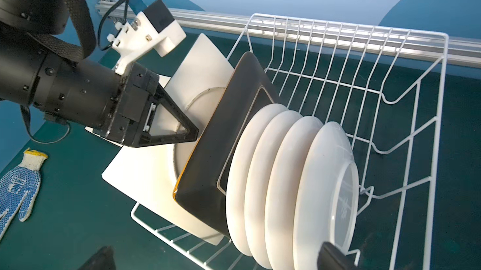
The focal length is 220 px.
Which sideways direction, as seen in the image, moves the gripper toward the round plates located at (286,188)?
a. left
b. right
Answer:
b
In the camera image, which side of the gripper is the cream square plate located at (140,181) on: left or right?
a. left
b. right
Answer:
a
